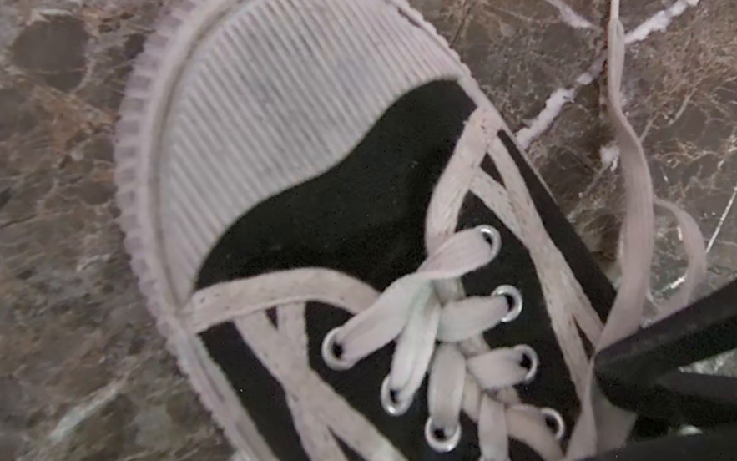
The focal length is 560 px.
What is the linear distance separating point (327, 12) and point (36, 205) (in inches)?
3.33

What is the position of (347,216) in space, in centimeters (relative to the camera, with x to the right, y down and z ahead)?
(-0.3, -0.3, 13.3)

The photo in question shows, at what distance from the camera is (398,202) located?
0.442 ft

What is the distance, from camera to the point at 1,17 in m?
0.16

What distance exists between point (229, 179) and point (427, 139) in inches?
1.71

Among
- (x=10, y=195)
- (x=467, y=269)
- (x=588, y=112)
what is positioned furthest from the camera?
(x=588, y=112)

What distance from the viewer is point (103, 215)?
0.16 meters

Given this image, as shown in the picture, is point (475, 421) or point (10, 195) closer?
point (475, 421)

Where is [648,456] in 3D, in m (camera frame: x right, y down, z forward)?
(0.050, 0.038, 0.094)

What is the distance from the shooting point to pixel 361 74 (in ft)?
0.42

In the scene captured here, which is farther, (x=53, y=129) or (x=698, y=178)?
(x=698, y=178)

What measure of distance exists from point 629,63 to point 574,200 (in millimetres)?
53

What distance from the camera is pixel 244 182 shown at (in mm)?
127

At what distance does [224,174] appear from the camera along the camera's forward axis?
0.415 feet

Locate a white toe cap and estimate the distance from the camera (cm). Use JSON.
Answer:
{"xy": [309, 79], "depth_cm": 12.8}

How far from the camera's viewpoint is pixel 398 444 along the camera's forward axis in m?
0.13

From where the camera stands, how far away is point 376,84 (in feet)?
0.42

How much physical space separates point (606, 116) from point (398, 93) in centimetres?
9.1
